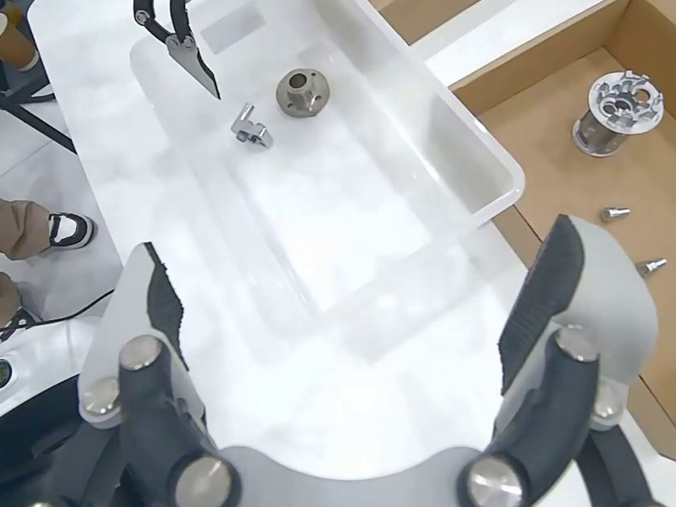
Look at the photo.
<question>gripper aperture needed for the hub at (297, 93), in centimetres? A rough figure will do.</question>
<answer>That'd be about 5 centimetres.</answer>
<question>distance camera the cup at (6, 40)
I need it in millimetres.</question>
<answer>Roughly 696 millimetres.</answer>
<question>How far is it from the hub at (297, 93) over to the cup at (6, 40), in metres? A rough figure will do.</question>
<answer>It's about 0.72 metres.</answer>
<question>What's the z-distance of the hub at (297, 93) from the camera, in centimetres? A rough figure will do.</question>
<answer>It's 39 centimetres away.</answer>
